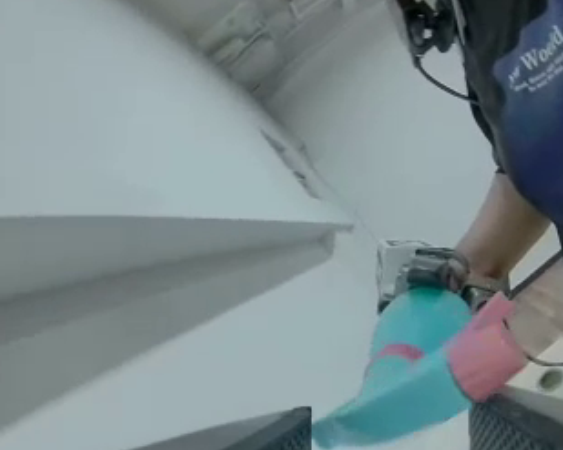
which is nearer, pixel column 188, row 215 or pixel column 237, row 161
pixel column 188, row 215
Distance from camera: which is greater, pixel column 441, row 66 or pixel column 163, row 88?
pixel column 441, row 66
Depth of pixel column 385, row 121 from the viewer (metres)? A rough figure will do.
about 2.2 m
